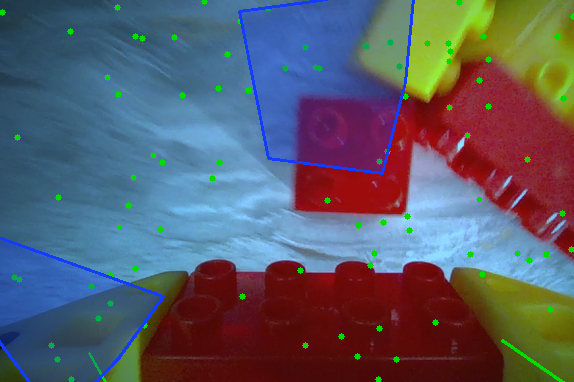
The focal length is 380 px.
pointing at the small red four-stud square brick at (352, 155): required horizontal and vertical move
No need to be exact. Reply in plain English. You'd go 1 cm right and 3 cm up.
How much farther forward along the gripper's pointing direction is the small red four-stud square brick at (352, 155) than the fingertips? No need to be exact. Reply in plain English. 2 cm.
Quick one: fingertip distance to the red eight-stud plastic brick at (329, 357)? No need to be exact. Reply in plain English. 3 cm away.
